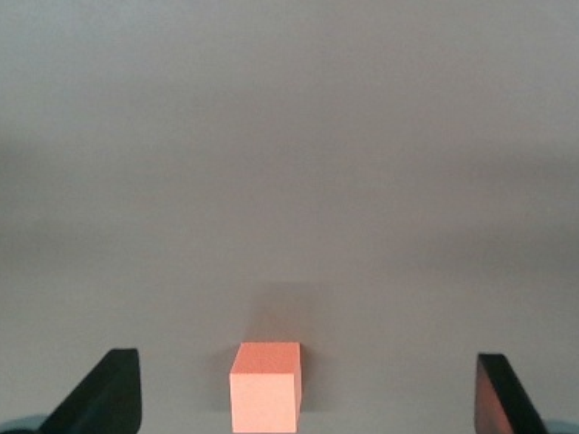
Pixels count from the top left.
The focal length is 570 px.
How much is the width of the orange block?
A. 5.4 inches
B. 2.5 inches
B
